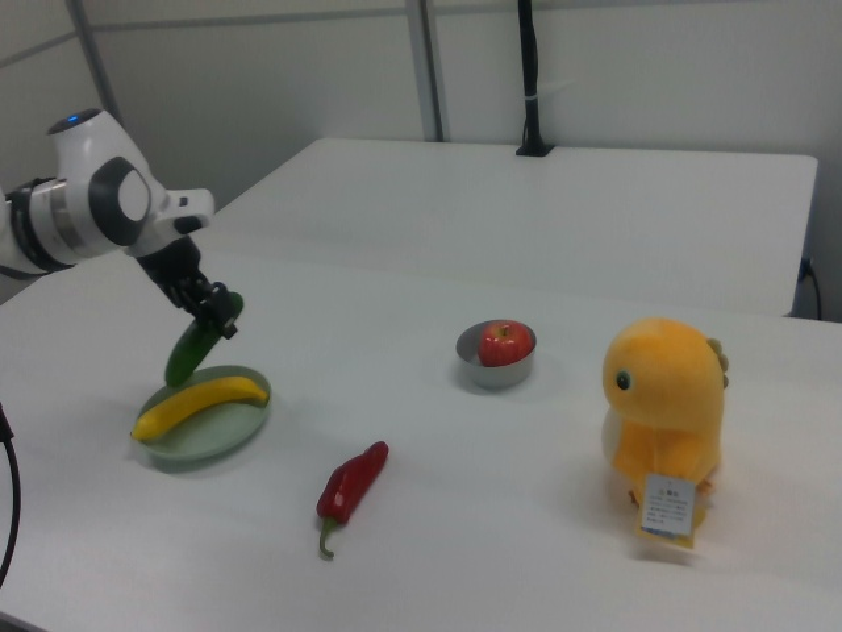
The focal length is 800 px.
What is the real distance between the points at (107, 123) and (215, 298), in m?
0.256
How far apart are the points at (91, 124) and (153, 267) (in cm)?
20.2
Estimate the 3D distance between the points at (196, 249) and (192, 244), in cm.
1.0
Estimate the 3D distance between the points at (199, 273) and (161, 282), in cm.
5.0
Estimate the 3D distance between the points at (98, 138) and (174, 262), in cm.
18.8
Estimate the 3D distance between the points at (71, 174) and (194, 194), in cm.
17.2
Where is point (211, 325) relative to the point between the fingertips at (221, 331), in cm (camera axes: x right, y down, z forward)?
-1.9, -0.7, 1.3
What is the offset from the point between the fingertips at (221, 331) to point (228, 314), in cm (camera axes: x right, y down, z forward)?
2.5, -2.5, -6.4
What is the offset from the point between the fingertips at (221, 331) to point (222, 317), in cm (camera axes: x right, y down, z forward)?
2.0, -1.9, -7.2
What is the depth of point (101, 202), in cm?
86.9
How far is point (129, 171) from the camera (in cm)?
91.0
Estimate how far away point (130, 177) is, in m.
0.909
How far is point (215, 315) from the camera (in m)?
1.102
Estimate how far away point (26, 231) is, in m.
0.877
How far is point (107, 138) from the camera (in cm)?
92.0
